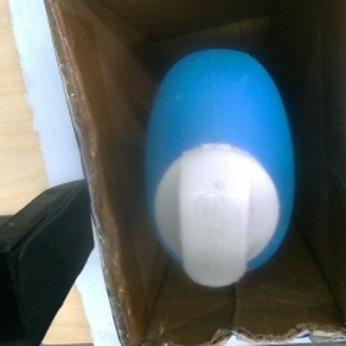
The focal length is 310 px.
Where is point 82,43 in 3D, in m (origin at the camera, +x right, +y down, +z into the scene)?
(-0.033, -0.048, 0.119)

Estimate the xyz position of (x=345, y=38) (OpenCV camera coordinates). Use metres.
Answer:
(0.055, -0.043, 0.096)

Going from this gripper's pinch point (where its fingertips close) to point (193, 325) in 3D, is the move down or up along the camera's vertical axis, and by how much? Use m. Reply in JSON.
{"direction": "down", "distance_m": 0.058}

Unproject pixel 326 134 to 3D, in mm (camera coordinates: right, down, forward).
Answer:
(61, -15, 121)

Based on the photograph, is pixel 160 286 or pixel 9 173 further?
pixel 9 173

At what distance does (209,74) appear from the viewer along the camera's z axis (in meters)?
0.104

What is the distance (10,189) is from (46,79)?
12.5cm

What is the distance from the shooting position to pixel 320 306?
0.407 feet

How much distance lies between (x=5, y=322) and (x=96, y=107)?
81 mm

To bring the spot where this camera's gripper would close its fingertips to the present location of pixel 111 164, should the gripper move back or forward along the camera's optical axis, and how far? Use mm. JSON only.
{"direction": "forward", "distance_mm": 19}

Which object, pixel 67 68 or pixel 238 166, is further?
pixel 67 68

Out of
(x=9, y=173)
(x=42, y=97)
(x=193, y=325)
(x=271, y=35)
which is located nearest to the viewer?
(x=193, y=325)

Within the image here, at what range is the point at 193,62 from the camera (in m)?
0.111

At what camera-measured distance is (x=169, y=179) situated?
88mm

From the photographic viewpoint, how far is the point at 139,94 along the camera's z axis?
181mm

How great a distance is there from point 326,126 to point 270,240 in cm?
6.1

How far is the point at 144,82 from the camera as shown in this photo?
195 mm

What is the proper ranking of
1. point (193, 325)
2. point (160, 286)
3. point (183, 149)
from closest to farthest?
point (183, 149), point (193, 325), point (160, 286)

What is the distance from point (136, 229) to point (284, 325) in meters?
0.076

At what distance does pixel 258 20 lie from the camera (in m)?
0.242

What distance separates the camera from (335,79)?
10.7cm

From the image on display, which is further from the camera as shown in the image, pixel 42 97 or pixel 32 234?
pixel 42 97

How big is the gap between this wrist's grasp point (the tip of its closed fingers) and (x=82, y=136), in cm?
5.3

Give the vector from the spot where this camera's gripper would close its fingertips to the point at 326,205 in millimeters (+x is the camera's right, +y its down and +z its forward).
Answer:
(48, 6, 15)

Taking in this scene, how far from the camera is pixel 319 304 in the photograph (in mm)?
125

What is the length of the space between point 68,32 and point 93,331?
31.2 cm

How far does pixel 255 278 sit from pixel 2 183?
29.6cm
